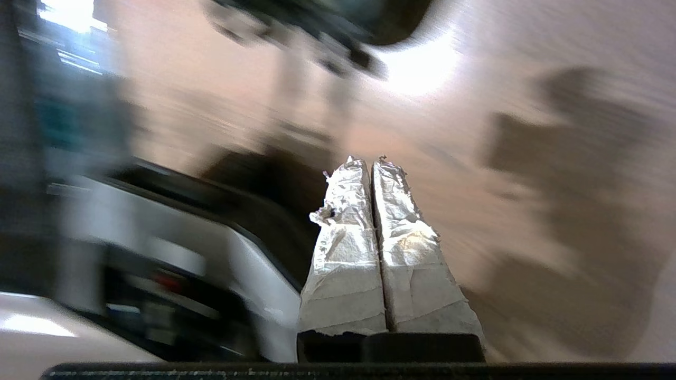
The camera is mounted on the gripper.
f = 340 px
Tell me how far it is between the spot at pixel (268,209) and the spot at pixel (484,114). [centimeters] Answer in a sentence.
distance from the spot at pixel (268,209) to the spot at pixel (484,114) is roughly 32.6 cm
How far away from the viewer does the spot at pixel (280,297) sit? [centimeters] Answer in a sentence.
Judging by eye, the spot at pixel (280,297) is 39.6 cm from the camera.
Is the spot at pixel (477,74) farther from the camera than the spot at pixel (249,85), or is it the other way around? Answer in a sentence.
Of the spot at pixel (477,74) and the spot at pixel (249,85), the one farther from the camera is the spot at pixel (249,85).
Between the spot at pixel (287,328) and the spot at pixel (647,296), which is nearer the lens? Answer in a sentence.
Of the spot at pixel (287,328) and the spot at pixel (647,296), the one nearer the lens is the spot at pixel (287,328).
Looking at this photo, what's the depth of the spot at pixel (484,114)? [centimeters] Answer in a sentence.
In camera coordinates, the spot at pixel (484,114) has a depth of 48.1 cm.
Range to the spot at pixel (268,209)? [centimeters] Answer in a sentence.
Judging by eye, the spot at pixel (268,209) is 43.2 cm from the camera.
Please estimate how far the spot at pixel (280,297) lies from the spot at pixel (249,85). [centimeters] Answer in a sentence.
The actual distance between the spot at pixel (280,297) and the spot at pixel (249,85) is close to 38.3 cm.
